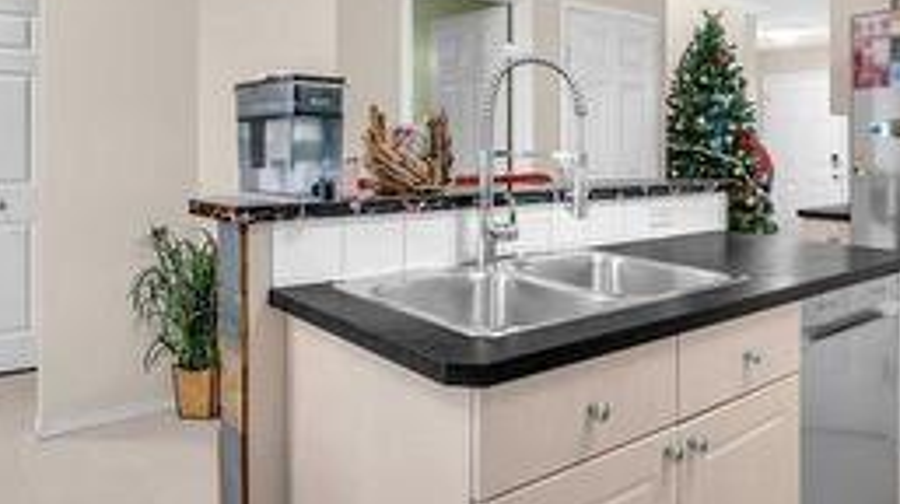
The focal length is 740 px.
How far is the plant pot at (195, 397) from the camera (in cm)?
331.4
